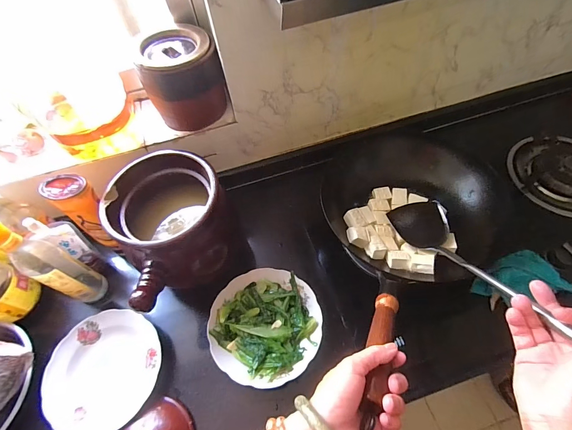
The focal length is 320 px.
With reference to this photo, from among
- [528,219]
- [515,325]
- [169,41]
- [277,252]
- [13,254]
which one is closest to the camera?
[515,325]

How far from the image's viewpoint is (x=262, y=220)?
1046 mm

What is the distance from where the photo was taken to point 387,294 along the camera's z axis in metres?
0.44

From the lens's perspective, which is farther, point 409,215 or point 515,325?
point 409,215

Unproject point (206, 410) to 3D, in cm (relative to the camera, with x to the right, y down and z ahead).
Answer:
(-13.6, 33.3, 54.1)

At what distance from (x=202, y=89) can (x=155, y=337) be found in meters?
0.46

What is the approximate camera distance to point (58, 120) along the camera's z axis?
24.43 inches

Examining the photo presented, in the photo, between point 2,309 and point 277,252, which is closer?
point 2,309

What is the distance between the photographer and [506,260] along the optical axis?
617 mm

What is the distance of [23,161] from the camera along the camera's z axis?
25.15 inches

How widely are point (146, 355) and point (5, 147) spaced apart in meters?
0.47

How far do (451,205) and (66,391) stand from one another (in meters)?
0.79

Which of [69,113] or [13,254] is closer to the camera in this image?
[13,254]

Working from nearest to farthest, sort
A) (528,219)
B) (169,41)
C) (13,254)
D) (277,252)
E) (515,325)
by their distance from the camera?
(515,325) → (13,254) → (169,41) → (528,219) → (277,252)

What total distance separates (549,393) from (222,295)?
0.48m

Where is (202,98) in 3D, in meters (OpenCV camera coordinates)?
(-0.157, -0.218, 0.595)

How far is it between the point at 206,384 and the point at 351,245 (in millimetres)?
361

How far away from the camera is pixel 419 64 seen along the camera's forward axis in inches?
27.49

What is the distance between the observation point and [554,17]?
72.9cm

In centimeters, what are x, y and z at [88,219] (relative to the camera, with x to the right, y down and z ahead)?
(-35.8, 0.8, 57.7)

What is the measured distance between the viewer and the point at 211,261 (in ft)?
1.97

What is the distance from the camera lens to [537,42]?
0.77 meters

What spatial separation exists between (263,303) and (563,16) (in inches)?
36.90
